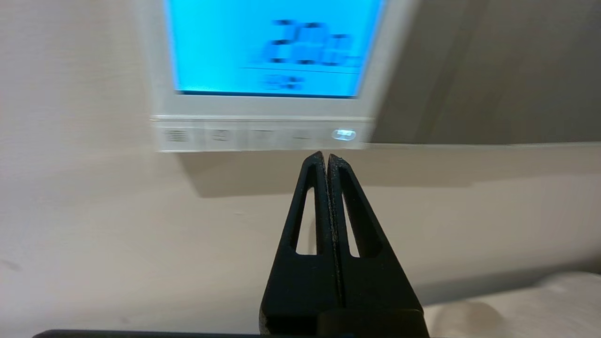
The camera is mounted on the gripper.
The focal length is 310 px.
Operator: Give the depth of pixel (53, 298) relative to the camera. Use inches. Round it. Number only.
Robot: 7
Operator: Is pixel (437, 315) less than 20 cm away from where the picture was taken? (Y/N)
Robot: N
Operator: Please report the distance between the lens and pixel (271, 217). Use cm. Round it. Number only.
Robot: 18
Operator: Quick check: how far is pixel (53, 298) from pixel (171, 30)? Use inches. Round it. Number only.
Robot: 8
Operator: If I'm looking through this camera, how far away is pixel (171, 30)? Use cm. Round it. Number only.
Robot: 9
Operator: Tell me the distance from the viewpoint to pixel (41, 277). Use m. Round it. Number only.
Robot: 0.17
